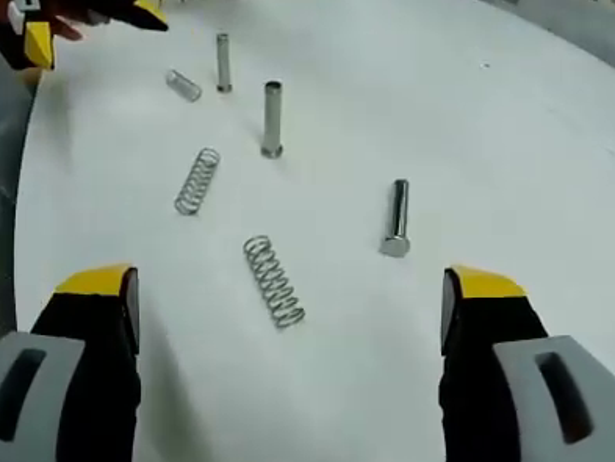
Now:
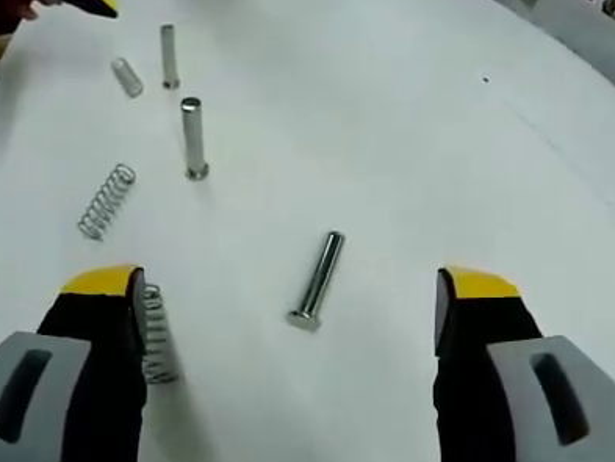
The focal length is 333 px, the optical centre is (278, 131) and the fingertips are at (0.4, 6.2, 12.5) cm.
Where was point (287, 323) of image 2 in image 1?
[381, 253]
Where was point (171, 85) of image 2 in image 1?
[225, 89]
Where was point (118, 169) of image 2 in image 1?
[203, 153]
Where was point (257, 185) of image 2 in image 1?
[325, 157]
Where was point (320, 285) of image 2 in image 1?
[400, 218]
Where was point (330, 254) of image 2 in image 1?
[400, 195]
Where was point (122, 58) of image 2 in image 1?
[174, 70]
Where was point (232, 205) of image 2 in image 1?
[308, 176]
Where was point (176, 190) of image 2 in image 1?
[256, 167]
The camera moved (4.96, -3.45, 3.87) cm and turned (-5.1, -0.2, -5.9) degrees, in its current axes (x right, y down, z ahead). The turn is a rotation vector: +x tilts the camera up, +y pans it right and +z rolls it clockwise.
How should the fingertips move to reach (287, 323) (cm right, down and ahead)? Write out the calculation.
Same point in image 1: (381, 253)
Lens distortion: too large to triangulate
Depth ≈ 14.8 cm
Right of the camera ≈ 0.4 cm
Down from the camera ≈ 9.7 cm
Offset = (right, down, depth) − fingertips = (0.4, 9.7, 14.8) − (0.4, 6.2, 12.5) = (0.0, 3.5, 2.3) cm
Between the fingers? no
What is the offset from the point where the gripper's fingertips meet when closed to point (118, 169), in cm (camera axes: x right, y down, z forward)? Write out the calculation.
Same point in image 1: (203, 153)
Lens distortion: too large to triangulate
Depth ≈ 19.9 cm
Right of the camera ≈ -10.5 cm
Down from the camera ≈ 2.5 cm
Offset = (right, down, depth) − fingertips = (-10.5, 2.5, 19.9) − (0.4, 6.2, 12.5) = (-10.9, -3.7, 7.4) cm
Between the fingers? no
